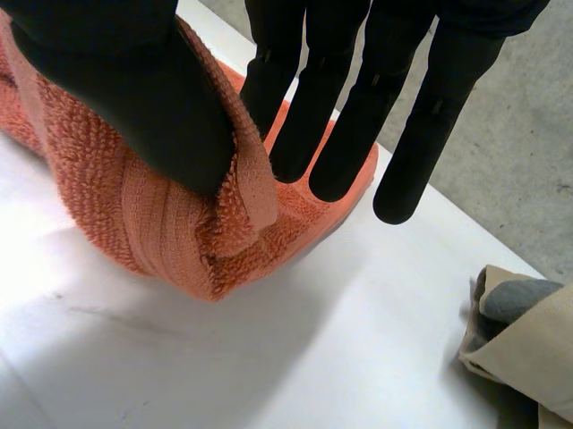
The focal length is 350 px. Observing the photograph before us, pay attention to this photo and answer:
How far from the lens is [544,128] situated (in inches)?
17.24

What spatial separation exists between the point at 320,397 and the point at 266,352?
3.1 centimetres

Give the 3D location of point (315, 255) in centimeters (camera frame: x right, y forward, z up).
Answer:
(2.1, 22.8, -2.8)

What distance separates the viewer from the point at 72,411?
11.2 cm

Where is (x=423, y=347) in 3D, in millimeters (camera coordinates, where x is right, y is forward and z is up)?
(87, 216, -84)

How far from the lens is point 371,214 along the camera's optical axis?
0.313 m

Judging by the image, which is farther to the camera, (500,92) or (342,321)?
(500,92)

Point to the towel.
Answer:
(151, 223)

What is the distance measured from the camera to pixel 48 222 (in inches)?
5.97

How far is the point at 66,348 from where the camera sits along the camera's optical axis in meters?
0.123

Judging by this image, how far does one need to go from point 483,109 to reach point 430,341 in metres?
0.372

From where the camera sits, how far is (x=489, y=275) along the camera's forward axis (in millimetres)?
284

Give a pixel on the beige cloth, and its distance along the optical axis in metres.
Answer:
[527, 340], 0.157 metres

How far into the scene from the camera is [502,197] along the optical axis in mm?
480

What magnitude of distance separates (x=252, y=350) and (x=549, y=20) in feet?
1.643

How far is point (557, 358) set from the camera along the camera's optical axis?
14.9 cm

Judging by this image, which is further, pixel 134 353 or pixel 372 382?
pixel 372 382

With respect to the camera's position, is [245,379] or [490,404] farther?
[490,404]

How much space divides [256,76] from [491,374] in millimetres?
194
